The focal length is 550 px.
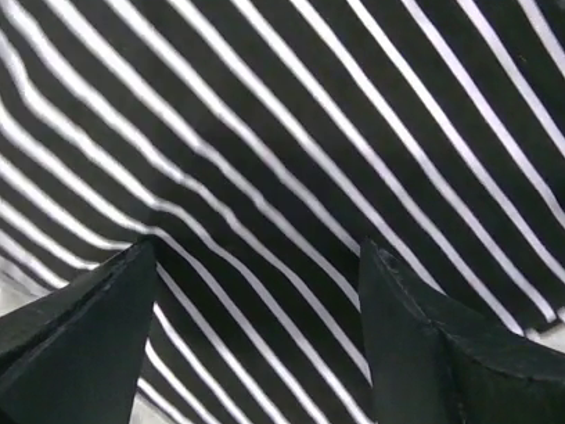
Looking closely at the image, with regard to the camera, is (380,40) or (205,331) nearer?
(380,40)

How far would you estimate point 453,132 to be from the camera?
149 mm

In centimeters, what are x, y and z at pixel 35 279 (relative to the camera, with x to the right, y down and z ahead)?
(-8.6, 2.3, 18.8)

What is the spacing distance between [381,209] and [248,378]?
0.08 metres

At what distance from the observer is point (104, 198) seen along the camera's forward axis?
0.556 feet

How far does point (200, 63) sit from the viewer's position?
146 millimetres

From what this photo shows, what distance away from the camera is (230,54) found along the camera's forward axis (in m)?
0.14

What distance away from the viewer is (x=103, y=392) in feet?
0.35

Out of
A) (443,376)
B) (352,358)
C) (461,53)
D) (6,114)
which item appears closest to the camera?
(443,376)

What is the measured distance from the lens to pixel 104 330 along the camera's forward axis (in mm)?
106

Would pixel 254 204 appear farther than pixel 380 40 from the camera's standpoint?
Yes

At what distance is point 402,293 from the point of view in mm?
104

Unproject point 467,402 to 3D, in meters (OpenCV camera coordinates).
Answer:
(0.022, 0.023, 0.066)

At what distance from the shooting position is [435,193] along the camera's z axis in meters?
0.16

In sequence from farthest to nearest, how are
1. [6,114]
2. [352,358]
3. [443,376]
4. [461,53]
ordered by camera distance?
[352,358] > [6,114] > [461,53] > [443,376]

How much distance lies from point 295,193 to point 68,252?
0.263 ft

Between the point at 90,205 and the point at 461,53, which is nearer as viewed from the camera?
the point at 461,53

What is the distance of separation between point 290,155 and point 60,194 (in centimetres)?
7.4

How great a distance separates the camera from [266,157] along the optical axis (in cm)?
15.7

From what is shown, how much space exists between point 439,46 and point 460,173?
1.46 inches

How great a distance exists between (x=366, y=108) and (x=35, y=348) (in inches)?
4.03

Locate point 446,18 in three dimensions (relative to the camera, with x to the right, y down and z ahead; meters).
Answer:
(0.041, -0.049, 0.135)

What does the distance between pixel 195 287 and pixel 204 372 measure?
0.04 metres
